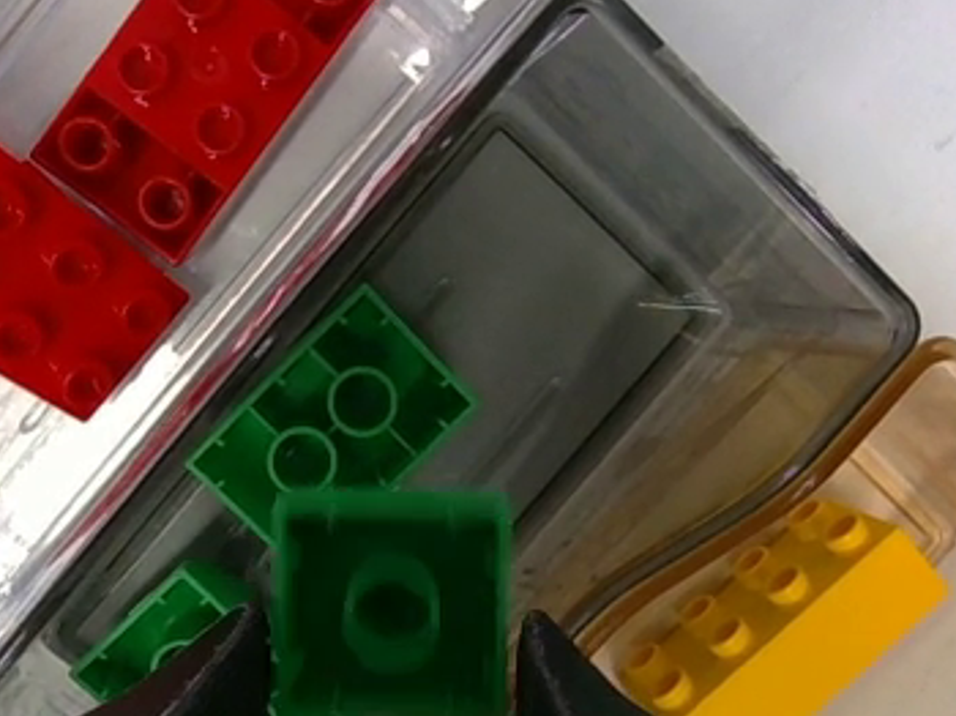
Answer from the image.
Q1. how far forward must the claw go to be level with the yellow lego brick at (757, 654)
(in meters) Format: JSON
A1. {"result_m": 0.032}

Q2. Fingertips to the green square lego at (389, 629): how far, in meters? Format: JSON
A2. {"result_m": 0.006}

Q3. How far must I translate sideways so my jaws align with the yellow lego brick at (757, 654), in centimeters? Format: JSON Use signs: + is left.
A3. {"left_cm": -7.1}

